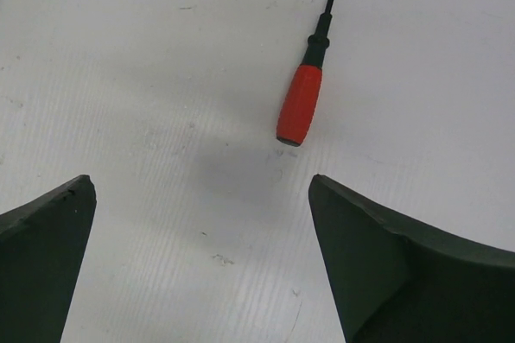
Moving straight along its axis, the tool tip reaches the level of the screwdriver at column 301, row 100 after 104 millimetres.
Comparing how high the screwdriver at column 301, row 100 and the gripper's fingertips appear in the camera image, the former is higher.
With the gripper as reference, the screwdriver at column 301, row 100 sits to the right.
